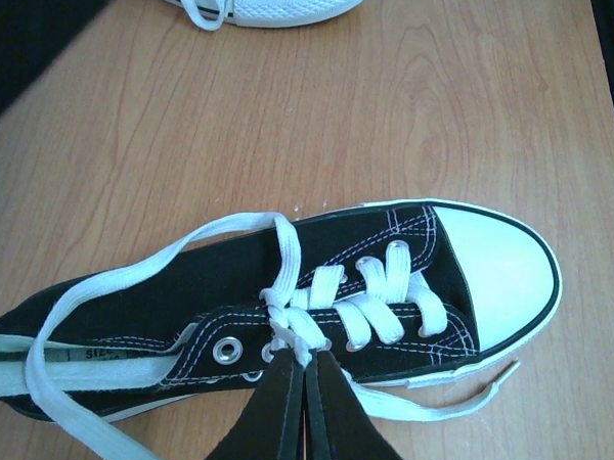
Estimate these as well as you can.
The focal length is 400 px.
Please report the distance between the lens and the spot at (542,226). 23.6 centimeters
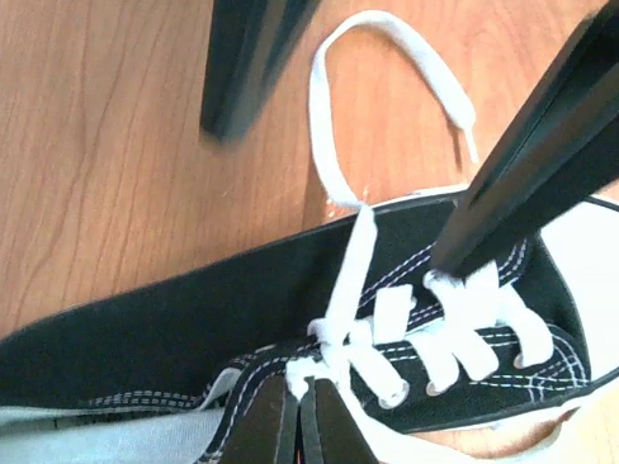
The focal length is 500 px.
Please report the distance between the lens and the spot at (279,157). 22.1 centimeters
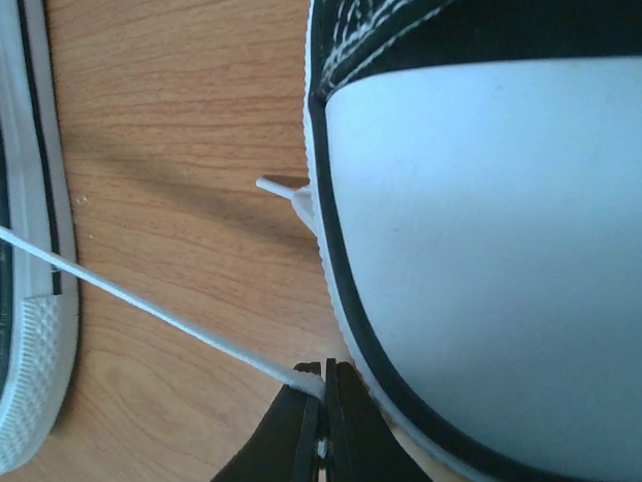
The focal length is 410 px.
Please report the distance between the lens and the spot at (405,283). 6.3 centimeters
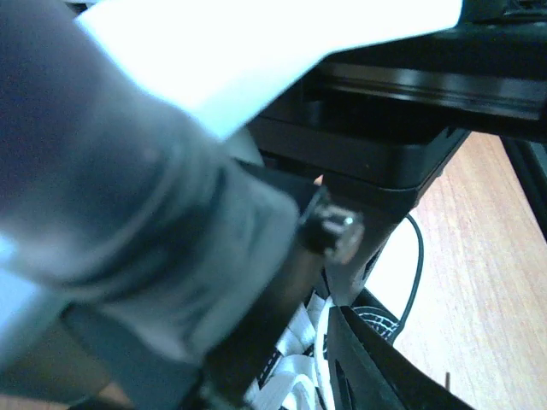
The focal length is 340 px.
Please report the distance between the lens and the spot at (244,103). 3.2 centimeters
